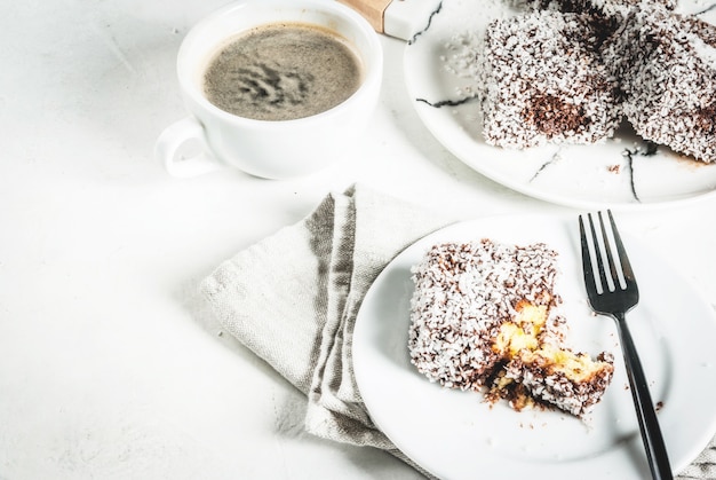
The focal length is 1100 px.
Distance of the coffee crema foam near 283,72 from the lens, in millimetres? Approx. 598 millimetres
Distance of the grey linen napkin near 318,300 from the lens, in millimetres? Approx. 536 millimetres
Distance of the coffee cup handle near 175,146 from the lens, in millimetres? Approx. 550 millimetres
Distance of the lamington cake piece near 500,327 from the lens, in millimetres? Approx. 493 millimetres
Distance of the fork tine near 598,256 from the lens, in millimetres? Approx. 532 millimetres
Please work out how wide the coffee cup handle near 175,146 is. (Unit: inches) Approx. 1.0 inches
